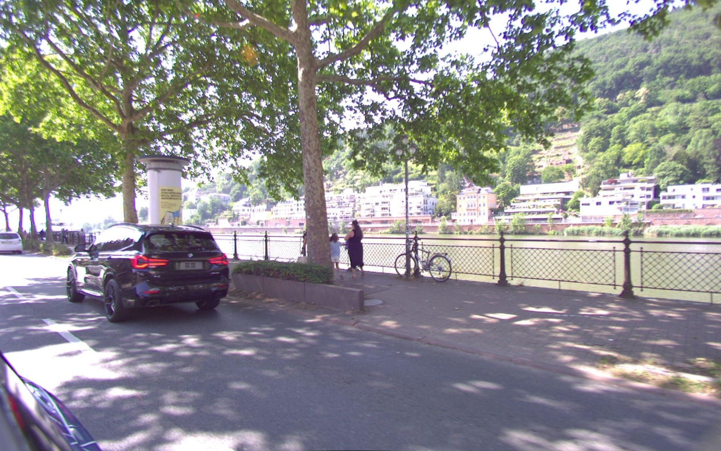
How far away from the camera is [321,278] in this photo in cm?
767

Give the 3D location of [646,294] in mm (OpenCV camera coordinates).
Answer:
(5799, 1361, 7448)

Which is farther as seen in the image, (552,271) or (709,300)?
(552,271)

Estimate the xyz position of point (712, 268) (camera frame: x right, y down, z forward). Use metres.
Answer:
(6.37, 0.76, 6.69)

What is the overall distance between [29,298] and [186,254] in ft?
18.9

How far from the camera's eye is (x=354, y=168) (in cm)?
1409

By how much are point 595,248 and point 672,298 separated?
4.98ft

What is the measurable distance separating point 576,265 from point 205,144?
1901 centimetres

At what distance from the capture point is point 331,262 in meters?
8.97

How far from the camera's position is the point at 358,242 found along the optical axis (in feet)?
35.5

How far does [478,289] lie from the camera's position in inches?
341

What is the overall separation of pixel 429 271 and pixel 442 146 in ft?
16.7

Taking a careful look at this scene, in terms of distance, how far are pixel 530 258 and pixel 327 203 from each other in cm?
496

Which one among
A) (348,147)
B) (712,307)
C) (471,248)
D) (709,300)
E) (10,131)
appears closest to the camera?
(712,307)

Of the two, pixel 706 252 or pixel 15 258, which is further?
pixel 15 258

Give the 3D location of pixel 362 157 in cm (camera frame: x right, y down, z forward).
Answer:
(30, -252, 1462)

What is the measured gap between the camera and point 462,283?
373 inches

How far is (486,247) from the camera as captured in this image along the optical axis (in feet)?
30.7

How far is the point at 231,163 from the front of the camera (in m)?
21.5

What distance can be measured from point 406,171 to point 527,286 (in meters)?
4.20

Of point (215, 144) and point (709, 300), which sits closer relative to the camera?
point (709, 300)

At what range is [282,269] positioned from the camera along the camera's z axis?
327 inches

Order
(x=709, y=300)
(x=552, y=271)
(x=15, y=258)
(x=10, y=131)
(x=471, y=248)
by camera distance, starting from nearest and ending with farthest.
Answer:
(x=709, y=300) → (x=552, y=271) → (x=471, y=248) → (x=15, y=258) → (x=10, y=131)
